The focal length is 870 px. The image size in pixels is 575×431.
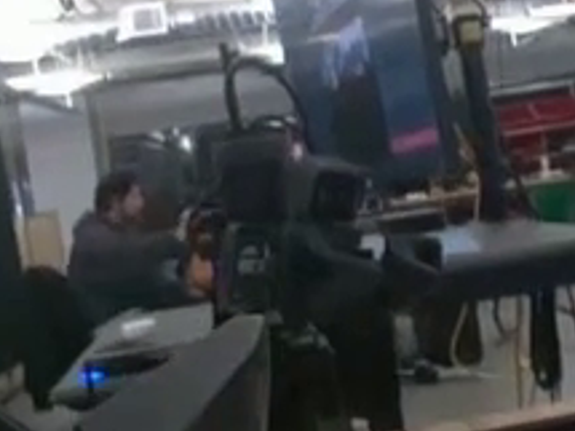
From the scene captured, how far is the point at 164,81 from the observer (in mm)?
5164

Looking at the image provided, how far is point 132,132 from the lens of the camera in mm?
5209

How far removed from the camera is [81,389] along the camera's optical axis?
3.637 ft

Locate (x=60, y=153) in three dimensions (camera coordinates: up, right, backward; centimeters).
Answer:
(36.3, -131.3, -522.0)

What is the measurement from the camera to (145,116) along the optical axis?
5.199 m

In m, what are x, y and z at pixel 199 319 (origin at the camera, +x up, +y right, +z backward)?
(-0.165, -0.136, -1.402)

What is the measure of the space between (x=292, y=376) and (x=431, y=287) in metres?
0.186

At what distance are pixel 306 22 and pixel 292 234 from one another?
87.6cm

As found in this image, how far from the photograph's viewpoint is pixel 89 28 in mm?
5087

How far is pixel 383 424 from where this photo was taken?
1.147 metres

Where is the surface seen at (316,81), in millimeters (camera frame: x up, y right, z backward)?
(217, 51, -1409)

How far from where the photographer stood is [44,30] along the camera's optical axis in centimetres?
509.0

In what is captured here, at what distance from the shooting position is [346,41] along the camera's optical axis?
124.5cm

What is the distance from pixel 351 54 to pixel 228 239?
2.297 feet

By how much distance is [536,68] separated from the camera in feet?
16.786

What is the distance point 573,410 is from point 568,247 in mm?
393
